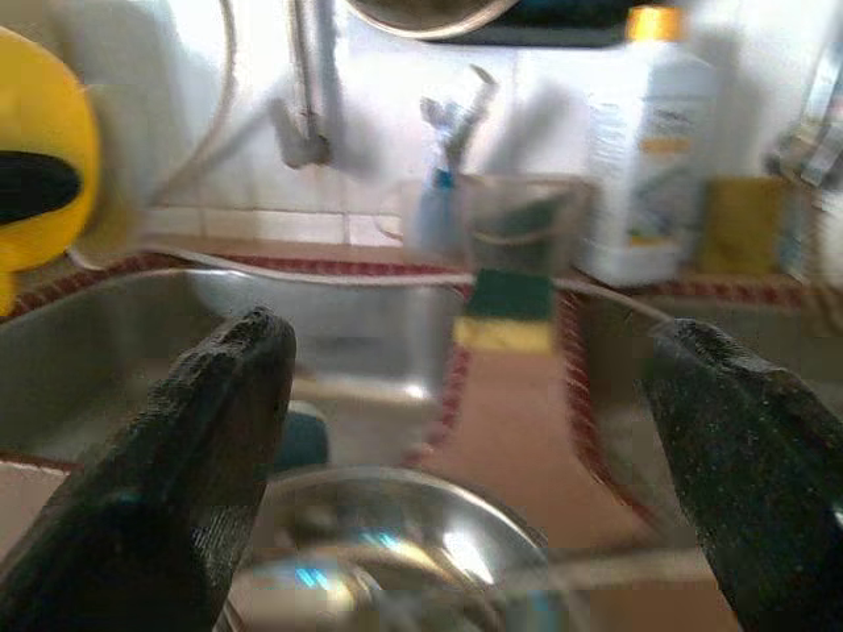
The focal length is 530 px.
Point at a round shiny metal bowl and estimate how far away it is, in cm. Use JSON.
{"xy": [423, 533], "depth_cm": 19.9}
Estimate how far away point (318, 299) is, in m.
0.544
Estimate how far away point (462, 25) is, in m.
0.464
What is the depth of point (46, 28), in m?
0.545
